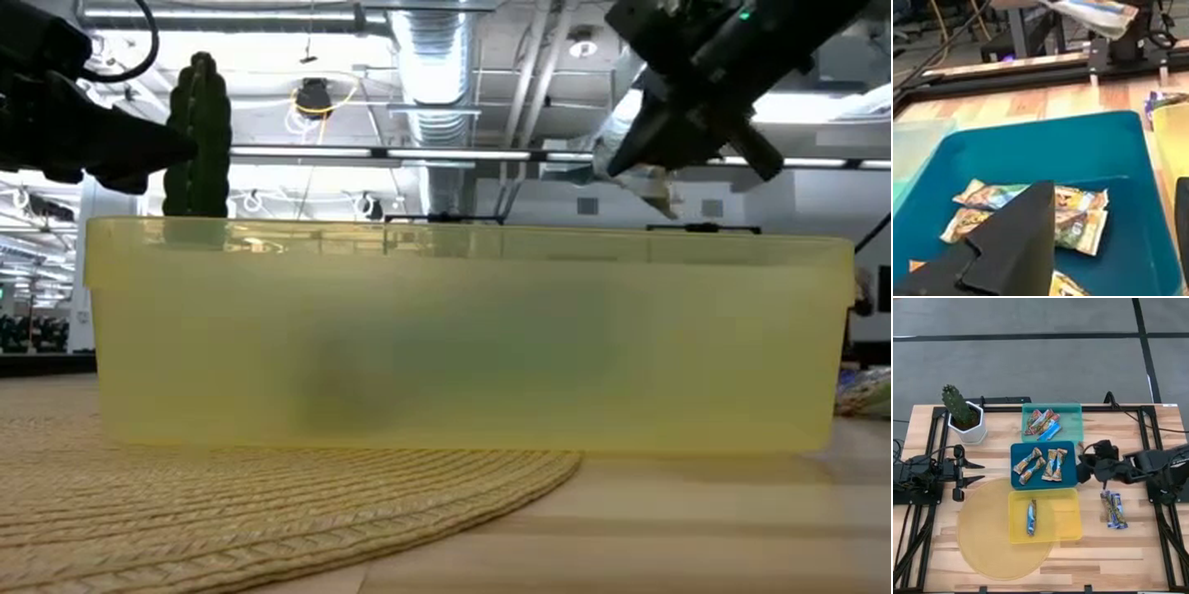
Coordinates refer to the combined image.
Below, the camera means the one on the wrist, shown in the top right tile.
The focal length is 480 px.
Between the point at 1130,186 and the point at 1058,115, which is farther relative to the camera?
the point at 1058,115

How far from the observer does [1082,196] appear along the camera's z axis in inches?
15.73

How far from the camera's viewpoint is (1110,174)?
0.47 metres

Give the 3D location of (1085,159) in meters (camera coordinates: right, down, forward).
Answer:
(0.044, 0.011, 0.471)

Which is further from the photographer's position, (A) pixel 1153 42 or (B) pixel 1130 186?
(A) pixel 1153 42

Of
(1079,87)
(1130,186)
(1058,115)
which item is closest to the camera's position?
(1130,186)

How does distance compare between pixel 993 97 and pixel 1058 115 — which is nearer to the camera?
pixel 1058 115

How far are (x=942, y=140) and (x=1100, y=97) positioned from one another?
0.30 metres

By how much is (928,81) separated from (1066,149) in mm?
456

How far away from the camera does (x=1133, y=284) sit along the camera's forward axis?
0.34 meters

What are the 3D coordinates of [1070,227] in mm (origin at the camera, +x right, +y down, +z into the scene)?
(24, 62, 376)

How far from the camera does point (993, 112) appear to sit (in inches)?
27.74

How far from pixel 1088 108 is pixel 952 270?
602 mm

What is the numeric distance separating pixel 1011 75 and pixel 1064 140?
0.37 metres

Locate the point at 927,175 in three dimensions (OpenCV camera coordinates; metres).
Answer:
(-0.097, 0.023, 0.421)

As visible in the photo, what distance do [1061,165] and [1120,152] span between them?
6.0 cm

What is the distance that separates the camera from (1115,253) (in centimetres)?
36.9

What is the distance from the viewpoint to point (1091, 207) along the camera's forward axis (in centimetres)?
39.3

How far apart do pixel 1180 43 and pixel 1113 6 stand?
17.50 inches

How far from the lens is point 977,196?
43.4 cm

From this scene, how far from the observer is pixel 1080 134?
46.2cm

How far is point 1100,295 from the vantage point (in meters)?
0.33

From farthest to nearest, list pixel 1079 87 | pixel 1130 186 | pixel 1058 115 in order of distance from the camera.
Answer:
pixel 1079 87, pixel 1058 115, pixel 1130 186
